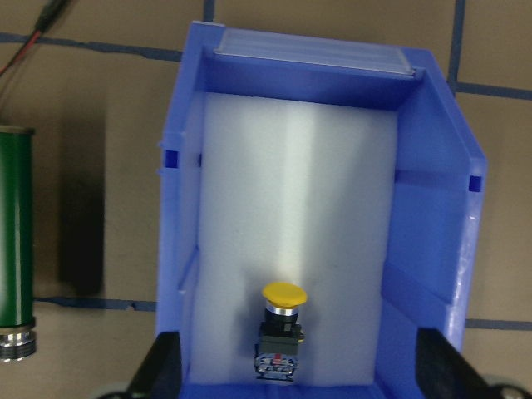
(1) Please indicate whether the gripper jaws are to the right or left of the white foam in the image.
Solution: Left.
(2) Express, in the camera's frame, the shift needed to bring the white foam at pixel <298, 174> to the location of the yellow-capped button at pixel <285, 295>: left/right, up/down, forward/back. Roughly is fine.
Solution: Left: 0 in, down: 4 in, back: 1 in.
